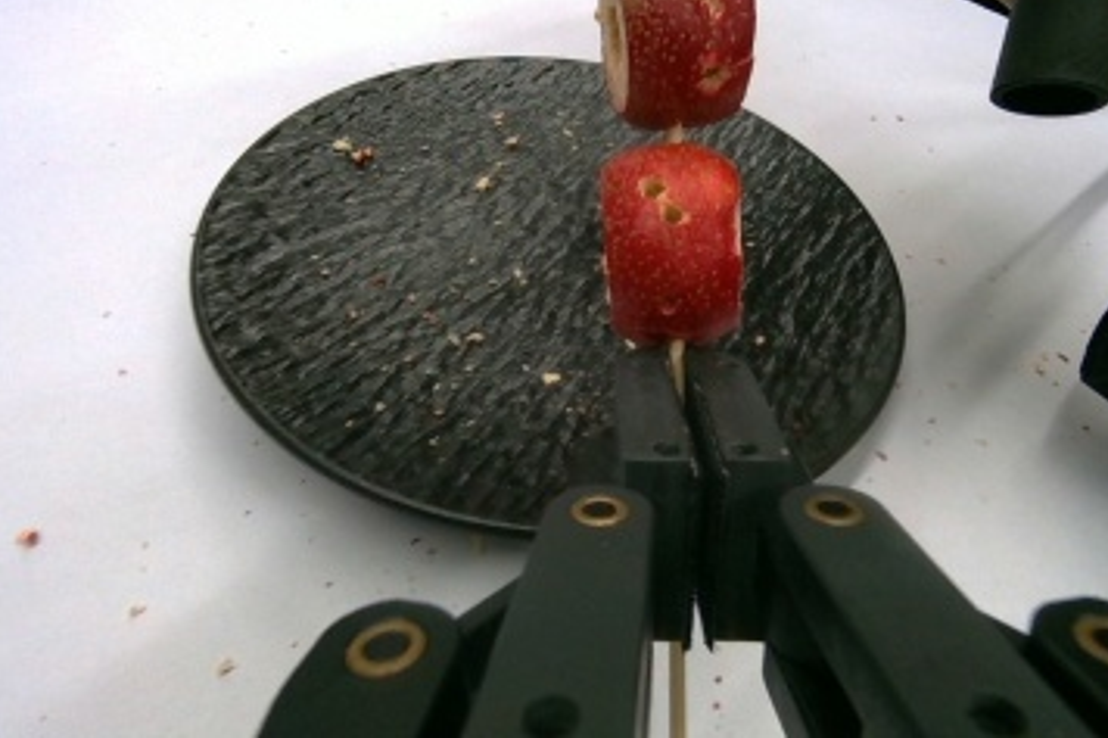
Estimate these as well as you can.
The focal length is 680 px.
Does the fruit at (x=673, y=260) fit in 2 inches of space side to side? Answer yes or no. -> Yes.
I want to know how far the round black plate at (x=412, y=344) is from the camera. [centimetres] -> 18.3 centimetres.
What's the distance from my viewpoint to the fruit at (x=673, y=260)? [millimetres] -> 88 millimetres.
